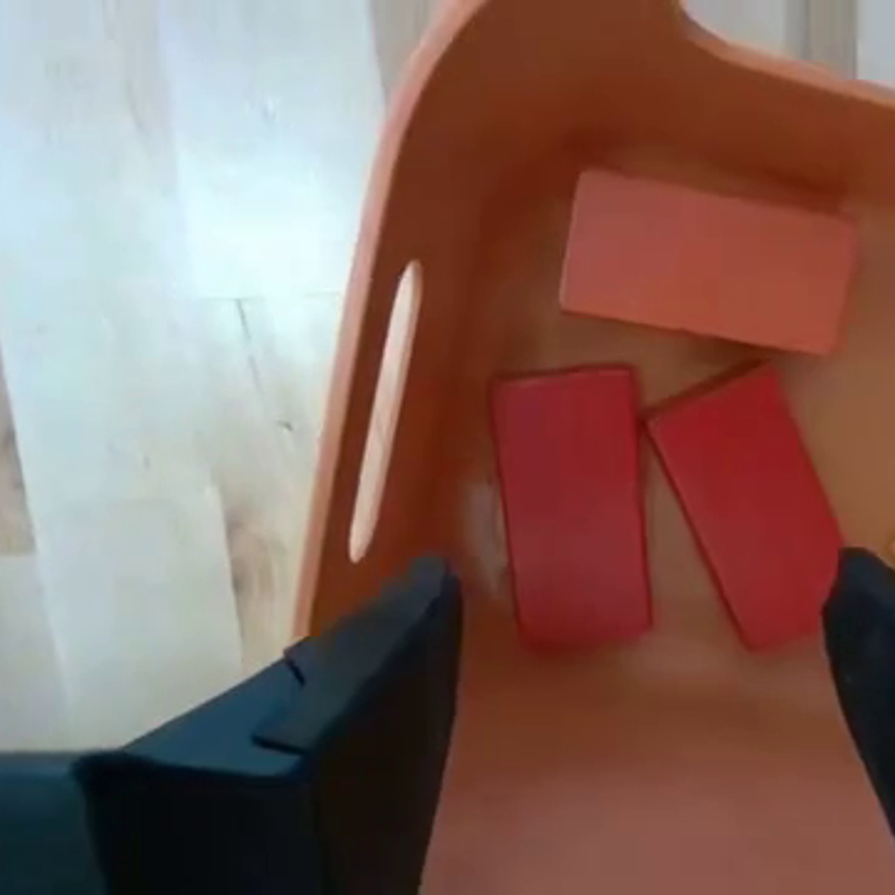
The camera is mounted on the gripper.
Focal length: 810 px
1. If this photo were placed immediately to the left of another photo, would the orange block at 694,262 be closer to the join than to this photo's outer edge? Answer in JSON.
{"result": "yes"}
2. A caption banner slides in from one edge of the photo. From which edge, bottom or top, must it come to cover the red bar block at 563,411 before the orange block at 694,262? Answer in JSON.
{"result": "bottom"}
